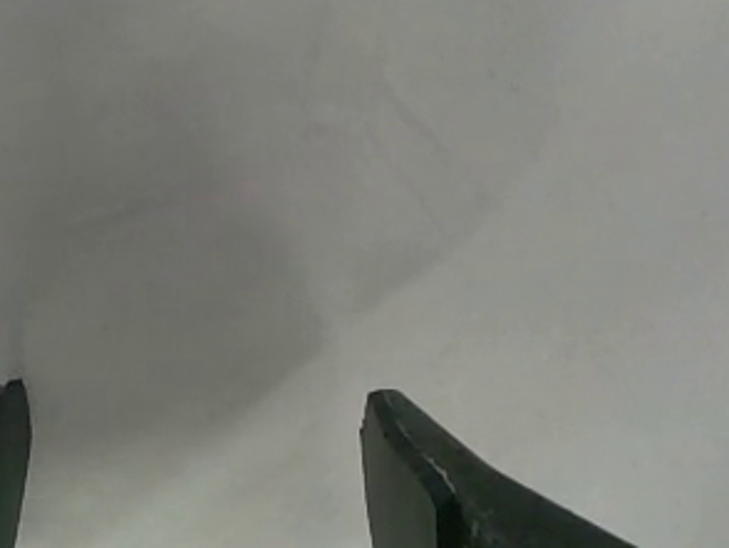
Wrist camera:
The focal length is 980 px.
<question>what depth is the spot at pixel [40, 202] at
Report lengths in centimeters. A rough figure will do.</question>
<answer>The spot at pixel [40, 202] sits about 14 cm away.</answer>
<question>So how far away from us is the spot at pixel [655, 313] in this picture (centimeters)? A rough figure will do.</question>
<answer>19 cm, roughly.</answer>
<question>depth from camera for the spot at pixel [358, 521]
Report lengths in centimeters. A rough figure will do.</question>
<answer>About 19 cm.</answer>
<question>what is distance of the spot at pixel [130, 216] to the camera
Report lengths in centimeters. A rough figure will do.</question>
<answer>Roughly 14 cm from the viewpoint.</answer>
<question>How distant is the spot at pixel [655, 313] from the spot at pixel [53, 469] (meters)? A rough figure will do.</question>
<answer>Approximately 0.12 m.</answer>
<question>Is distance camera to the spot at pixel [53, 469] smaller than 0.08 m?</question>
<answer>No</answer>
